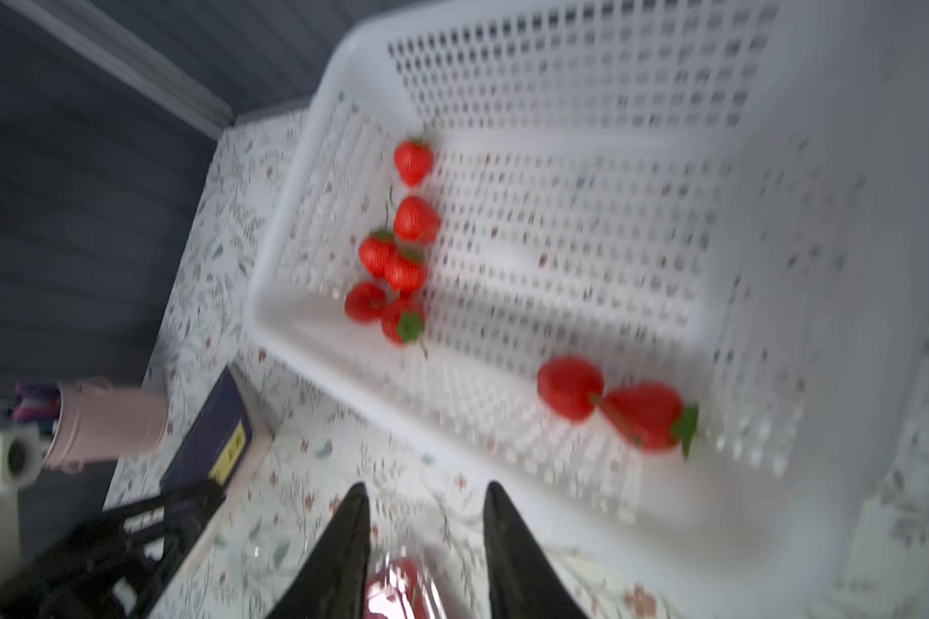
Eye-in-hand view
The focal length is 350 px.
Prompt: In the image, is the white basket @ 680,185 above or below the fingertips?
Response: above

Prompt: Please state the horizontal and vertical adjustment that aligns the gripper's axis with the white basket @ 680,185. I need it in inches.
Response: 6.7in to the right, 1.9in up

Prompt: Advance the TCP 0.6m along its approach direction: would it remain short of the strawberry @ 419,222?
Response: nope

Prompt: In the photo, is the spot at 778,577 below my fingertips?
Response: yep

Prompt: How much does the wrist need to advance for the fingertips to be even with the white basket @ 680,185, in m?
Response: ~0.184m

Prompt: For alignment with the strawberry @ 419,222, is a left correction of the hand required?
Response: yep

